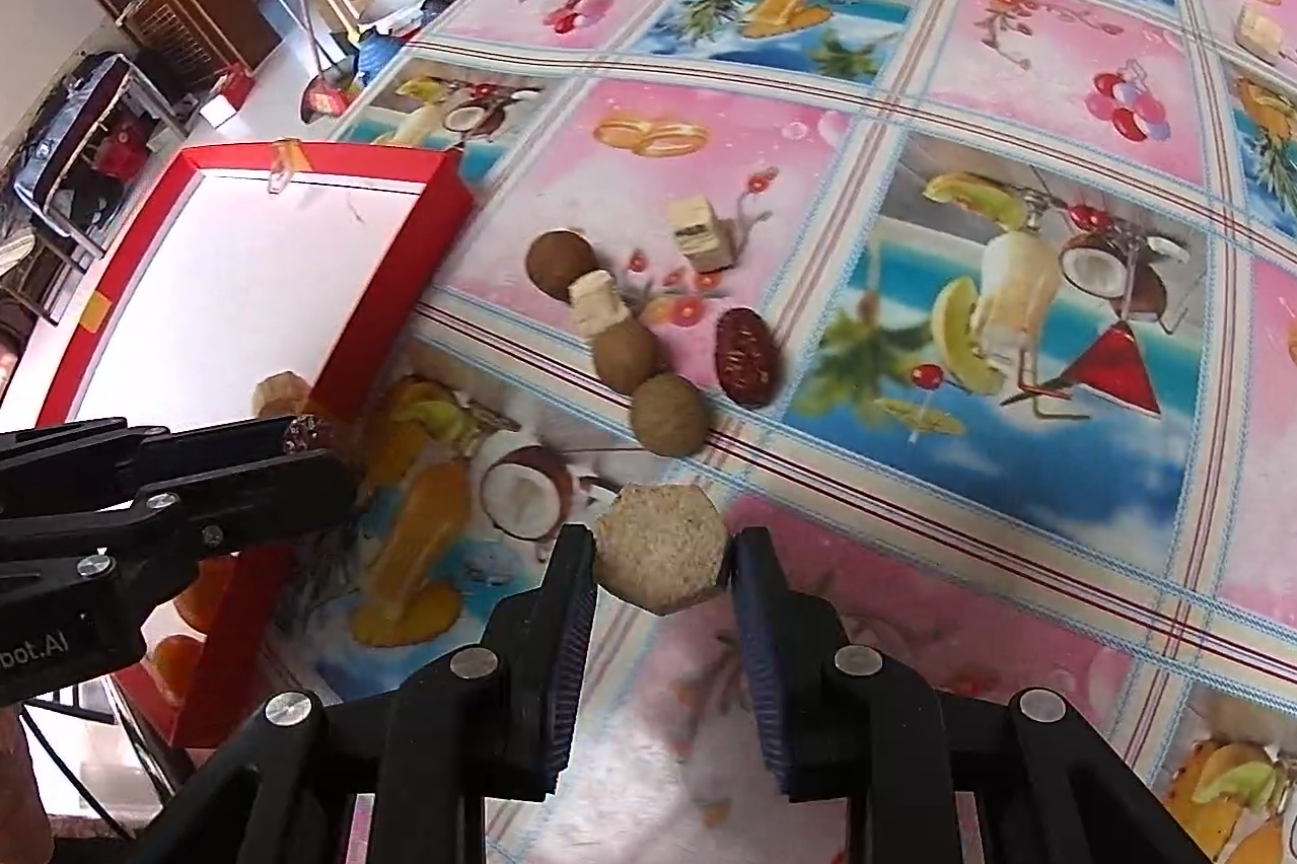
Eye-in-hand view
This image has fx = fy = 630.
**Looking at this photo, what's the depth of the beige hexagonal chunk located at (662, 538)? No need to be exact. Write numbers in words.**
One hundred fourteen millimetres.

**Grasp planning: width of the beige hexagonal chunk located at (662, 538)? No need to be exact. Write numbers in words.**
Twenty-four millimetres.

